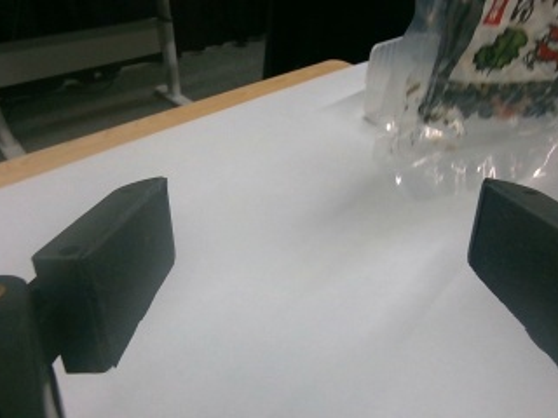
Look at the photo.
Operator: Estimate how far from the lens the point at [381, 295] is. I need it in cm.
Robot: 28.9 cm
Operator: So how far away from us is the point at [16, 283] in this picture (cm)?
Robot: 6.6 cm
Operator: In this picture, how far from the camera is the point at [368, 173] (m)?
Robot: 0.417 m
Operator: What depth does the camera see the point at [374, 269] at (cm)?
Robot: 31.0 cm
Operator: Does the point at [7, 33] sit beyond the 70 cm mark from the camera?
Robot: yes
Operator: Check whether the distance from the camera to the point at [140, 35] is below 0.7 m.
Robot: no
